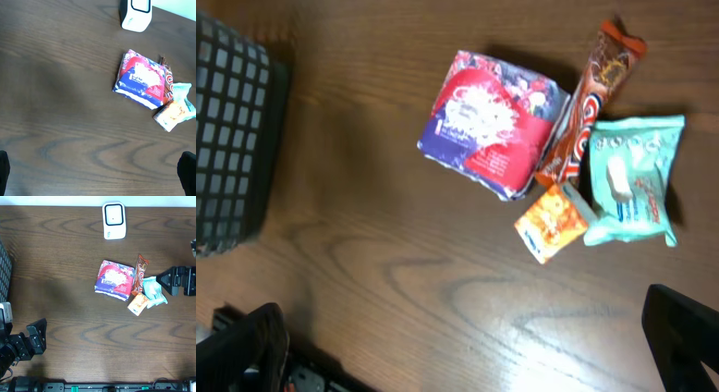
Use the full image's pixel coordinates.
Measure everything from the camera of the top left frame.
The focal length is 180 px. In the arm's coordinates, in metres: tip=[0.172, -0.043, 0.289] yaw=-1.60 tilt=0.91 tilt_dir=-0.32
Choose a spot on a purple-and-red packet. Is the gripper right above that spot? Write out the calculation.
Purple-and-red packet: pixel (141, 79)
Where the gripper would land: (39, 169)
Error right in the image ≈ 0.219 m
Error up in the image ≈ 0.216 m
Image right, in the arm's axes = (cos(yaw), sin(yaw)) = (cos(-1.60), sin(-1.60)) = (-0.029, -1.000)
Image up, in the arm's axes = (-sin(yaw), cos(yaw)) = (1.000, -0.029)
Move = error right × image right + error up × image up = 0.219 × (-0.029, -1.000) + 0.216 × (1.000, -0.029) = (0.210, -0.225) m
Target = tip + move = (0.172, -0.043) + (0.210, -0.225) = (0.382, -0.268) m
Length of the move = √(0.210² + (-0.225)²) = 0.308 m
Lined up (within 0.02 m)? 0.308 ≥ 0.02, so no
